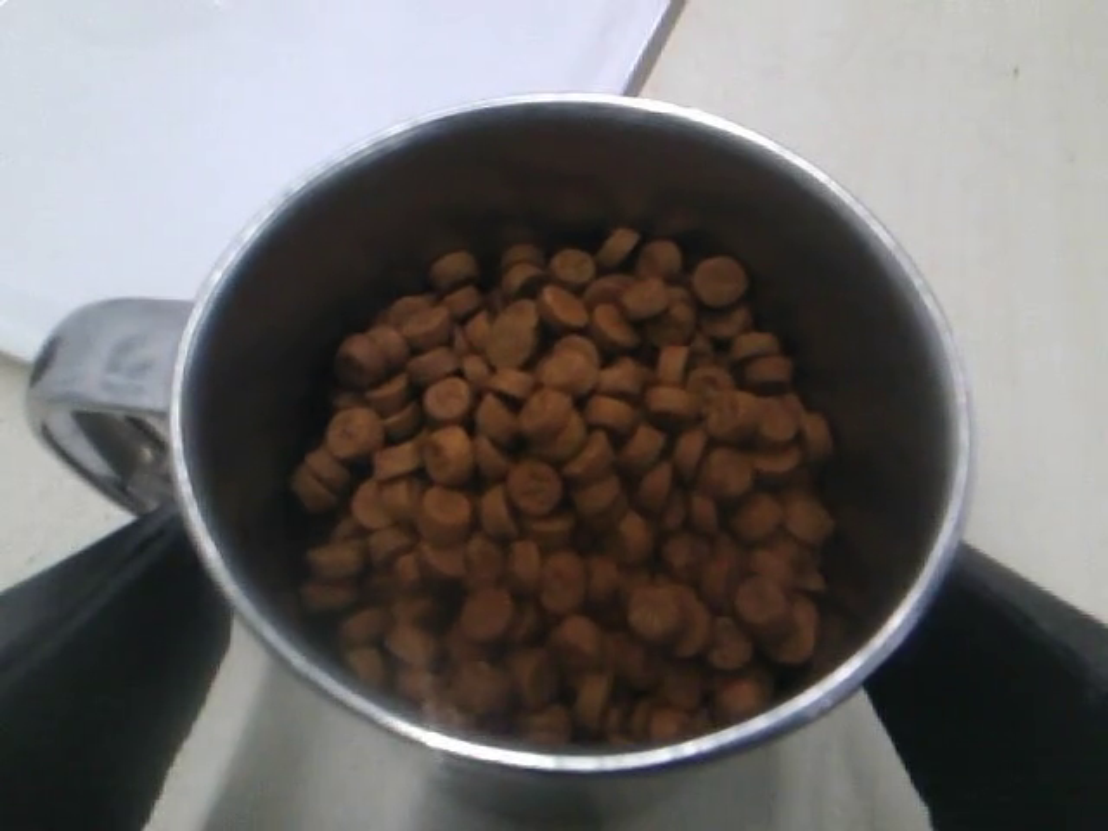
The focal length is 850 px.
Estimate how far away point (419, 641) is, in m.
0.109
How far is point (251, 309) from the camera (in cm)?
10.6
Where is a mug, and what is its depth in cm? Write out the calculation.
Position in the image: (186, 405)
Edge pixels: (298, 182), (852, 690)
Span in pixels = sqrt((852 - 298)^2 + (690 - 182)^2) = 752 px
Actual span: about 8.4 cm
Depth = focal length * actual span / span in pixels = 850 * 8.4 / 752 = 9.5 cm
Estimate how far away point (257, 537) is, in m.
0.107
